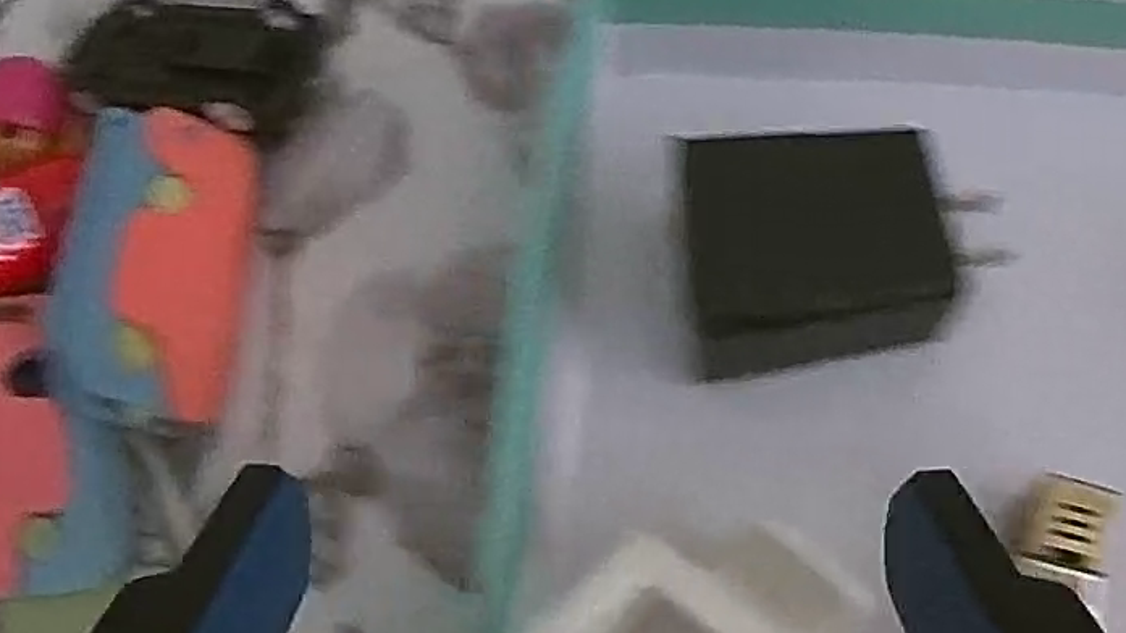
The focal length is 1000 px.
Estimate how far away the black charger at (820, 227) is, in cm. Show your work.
True span: about 4.4 cm
Endpoints: (813, 132), (831, 361)
Span in pixels = sqrt((831 - 813)^2 + (361 - 132)^2) = 230 px
Depth = focal length * true span / span in pixels = 1000 * 4.4 / 230 = 19.1 cm
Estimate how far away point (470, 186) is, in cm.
22.9
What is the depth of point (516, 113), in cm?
23.7
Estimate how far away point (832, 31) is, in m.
0.22
